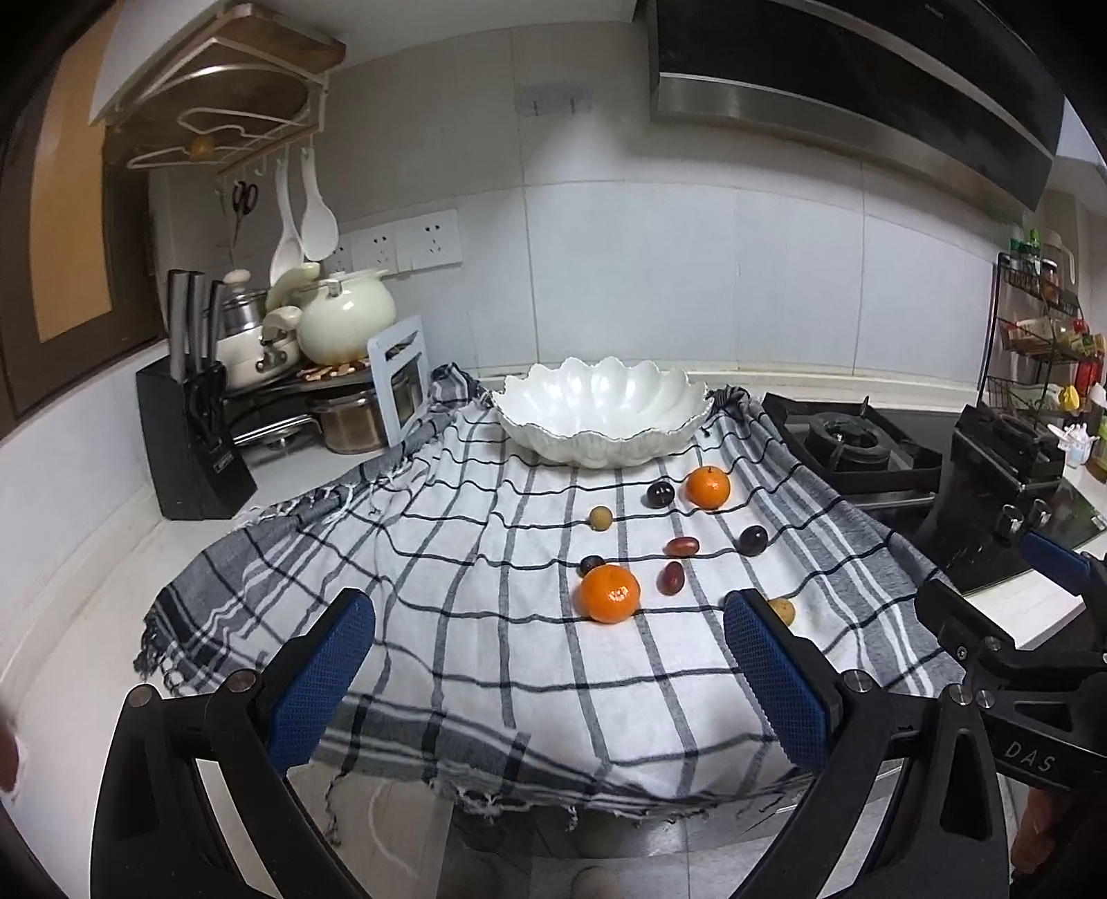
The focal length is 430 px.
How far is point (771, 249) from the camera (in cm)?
55.1
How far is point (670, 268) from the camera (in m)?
0.589
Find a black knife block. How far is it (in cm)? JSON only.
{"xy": [198, 469], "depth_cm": 40.8}
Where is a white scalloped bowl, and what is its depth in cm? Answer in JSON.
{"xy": [605, 413], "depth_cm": 61.9}
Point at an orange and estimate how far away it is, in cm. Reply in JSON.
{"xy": [609, 588], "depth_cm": 29.4}
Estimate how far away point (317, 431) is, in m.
0.662
